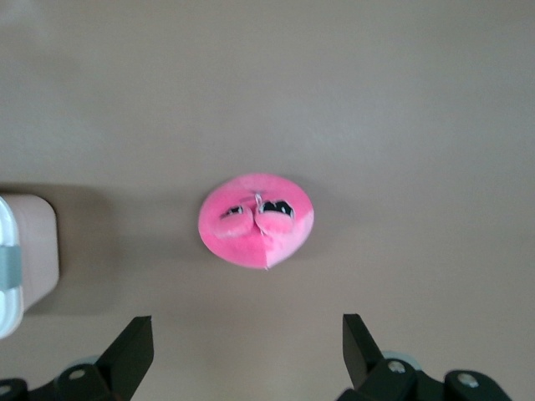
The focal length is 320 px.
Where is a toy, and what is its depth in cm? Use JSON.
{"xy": [257, 217], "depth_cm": 43.6}
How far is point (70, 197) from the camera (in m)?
0.611
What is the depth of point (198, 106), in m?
0.585
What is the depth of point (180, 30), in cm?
56.8
